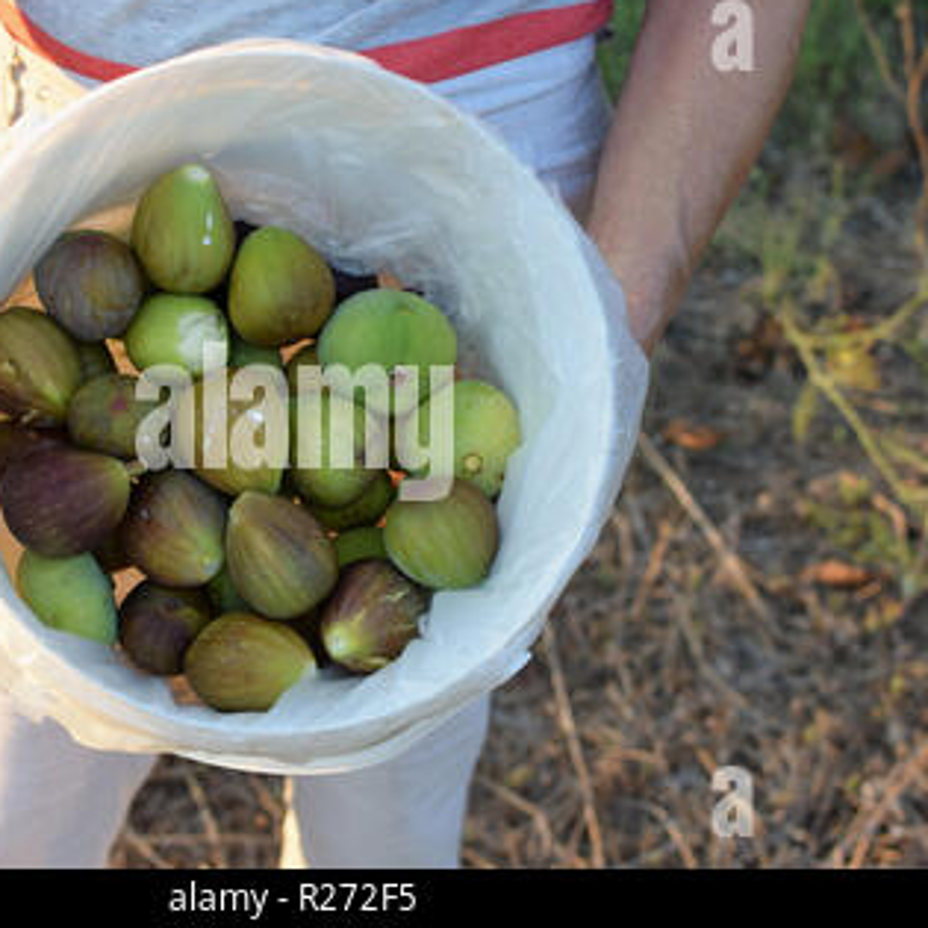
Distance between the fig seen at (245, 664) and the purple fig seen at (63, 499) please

About 10.3 centimeters.

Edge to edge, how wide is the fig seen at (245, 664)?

About 5.2 centimeters.

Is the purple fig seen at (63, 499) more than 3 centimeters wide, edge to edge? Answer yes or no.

Yes.

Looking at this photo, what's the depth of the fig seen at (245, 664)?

About 91.3 centimeters.

